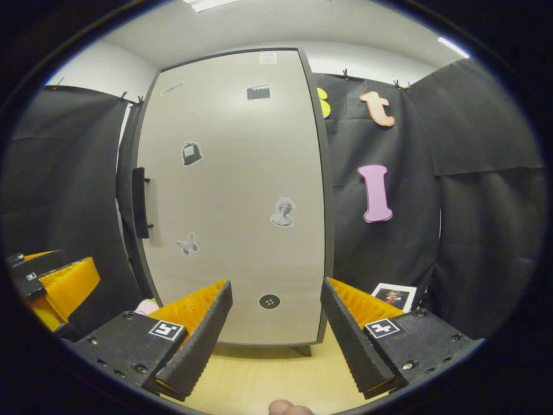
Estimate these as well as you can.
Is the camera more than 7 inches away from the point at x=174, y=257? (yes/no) Yes
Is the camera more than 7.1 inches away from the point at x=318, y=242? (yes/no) Yes
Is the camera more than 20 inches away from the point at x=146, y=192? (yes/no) No
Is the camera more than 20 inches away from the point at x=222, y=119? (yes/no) No
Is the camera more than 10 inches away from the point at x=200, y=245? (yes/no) Yes
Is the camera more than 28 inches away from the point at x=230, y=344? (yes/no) No
